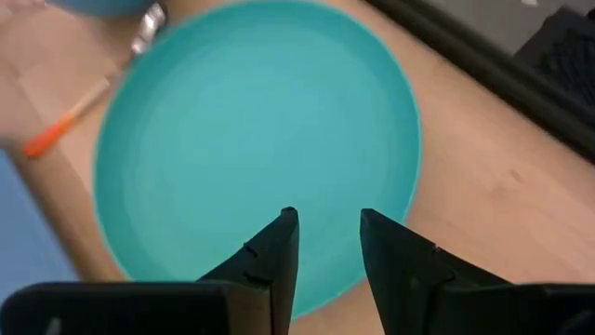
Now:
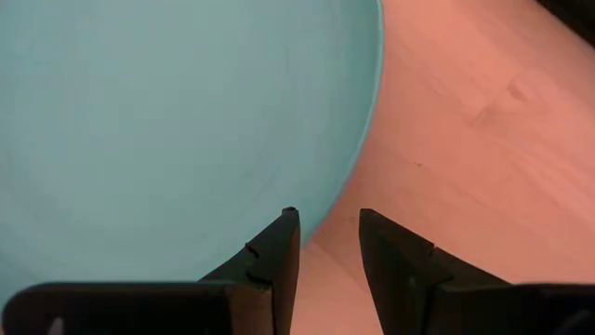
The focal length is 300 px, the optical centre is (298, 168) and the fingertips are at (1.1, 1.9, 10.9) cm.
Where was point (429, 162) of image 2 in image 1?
[456, 221]
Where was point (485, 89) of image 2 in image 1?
[494, 174]
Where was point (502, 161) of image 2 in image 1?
[510, 223]
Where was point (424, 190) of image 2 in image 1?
[453, 241]
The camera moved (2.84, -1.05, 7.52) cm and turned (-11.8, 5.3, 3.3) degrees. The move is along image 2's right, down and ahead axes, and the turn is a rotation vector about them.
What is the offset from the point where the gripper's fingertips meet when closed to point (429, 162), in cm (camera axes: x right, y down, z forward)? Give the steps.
Same point in image 1: (456, 221)
Lens distortion: small
Corrected for the turn = (456, 221) rotated by (11.8, -5.3, -3.3) degrees = (421, 150)
Disparity in y = 150 - 162 = -12 px
Pixels from centre = 150 - 168 = -18 px
Depth = (focal length * move down - pixels from centre * move ahead) / disparity = (300 * (-1.05) - (-18) * 7.52) / (-12) = (-315 - (-135.36)) / (-12) = -179.64 / (-12) = 15.0 cm
Right of the camera = (x - centre x) * depth / focal length = (429 - 298) * 15.0 / 300 = 6.5 cm
Down from the camera = (y - centre y) * depth / focal length = (162 - 168) * 15.0 / 300 = -0.3 cm
Offset = (right, down, depth) - fingertips = (6.5, -0.3, 15.0) - (1.1, 1.9, 10.9) = (5.4, -2.2, 4.1) cm
If I closed now, would that point be between the fingertips? no
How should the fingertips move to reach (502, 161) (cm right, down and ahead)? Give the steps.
Same point in image 1: (510, 223)
Lens distortion: small
Corrected for the turn = (510, 223) rotated by (11.8, -5.3, -3.3) degrees = (470, 149)
Disparity in x = 470 - 502 = -32 px
Pixels from centre = 470 - 298 = 172 px
Depth = (focal length * move right - pixels from centre * move ahead) / disparity = (300 * 2.84 - 172 * 7.52) / (-32) = (852 - 1293.44) / (-32) = -441.44 / (-32) = 13.8 cm
Right of the camera = (x - centre x) * depth / focal length = (502 - 298) * 13.8 / 300 = 9.4 cm
Down from the camera = (y - centre y) * depth / focal length = (161 - 168) * 13.8 / 300 = -0.3 cm
Offset = (right, down, depth) - fingertips = (9.4, -0.3, 13.8) - (1.1, 1.9, 10.9) = (8.3, -2.2, 2.9) cm
If I closed now, would that point be between the fingertips? no
